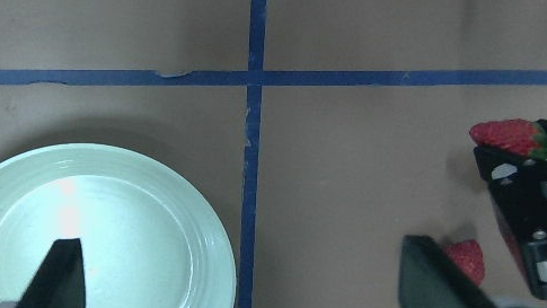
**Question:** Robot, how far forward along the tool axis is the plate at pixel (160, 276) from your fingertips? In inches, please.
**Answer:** approximately 7.4 in

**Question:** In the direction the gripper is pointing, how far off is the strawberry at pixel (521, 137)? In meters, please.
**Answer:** approximately 0.121 m

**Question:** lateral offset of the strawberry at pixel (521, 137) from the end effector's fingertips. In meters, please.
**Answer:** 0.151 m to the right

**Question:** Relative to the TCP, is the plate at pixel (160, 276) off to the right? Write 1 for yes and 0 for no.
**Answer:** 0

